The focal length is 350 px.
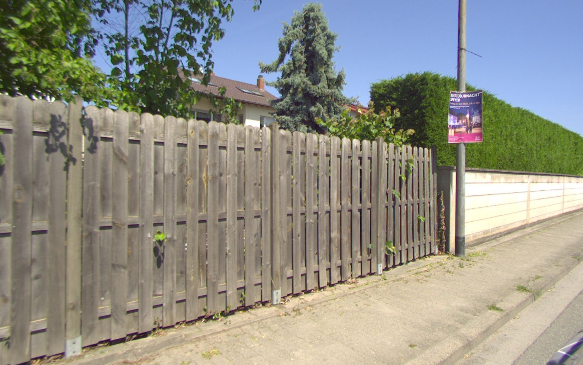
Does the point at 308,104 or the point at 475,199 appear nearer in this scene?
the point at 475,199

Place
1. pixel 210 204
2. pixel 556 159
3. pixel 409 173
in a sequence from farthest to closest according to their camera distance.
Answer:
pixel 556 159 > pixel 409 173 > pixel 210 204

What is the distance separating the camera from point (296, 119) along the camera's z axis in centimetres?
2308

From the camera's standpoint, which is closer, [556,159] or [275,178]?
[275,178]

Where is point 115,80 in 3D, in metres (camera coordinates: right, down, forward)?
(-1.65, -0.92, 3.25)

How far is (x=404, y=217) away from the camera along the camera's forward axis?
18.4 feet

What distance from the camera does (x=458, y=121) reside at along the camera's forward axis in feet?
20.2

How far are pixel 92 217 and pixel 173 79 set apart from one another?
178 centimetres

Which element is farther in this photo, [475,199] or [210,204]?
[475,199]

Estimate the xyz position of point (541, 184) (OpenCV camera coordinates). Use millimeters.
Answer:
(7657, 65, 10929)

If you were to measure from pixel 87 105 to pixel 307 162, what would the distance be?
2.34m

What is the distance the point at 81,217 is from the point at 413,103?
7.25m

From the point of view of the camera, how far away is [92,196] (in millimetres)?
2722

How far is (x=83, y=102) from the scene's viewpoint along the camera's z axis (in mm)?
3262

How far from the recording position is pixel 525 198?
976cm

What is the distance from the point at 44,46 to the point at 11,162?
0.87 m

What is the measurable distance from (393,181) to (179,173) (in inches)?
130

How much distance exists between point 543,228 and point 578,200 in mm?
7934

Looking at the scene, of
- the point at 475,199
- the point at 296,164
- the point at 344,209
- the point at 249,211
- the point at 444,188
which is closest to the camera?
the point at 249,211

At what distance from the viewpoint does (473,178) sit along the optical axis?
717 cm

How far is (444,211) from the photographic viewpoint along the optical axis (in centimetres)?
640

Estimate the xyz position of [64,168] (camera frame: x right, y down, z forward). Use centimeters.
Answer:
(-169, -10, 260)

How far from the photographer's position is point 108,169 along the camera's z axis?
2819mm
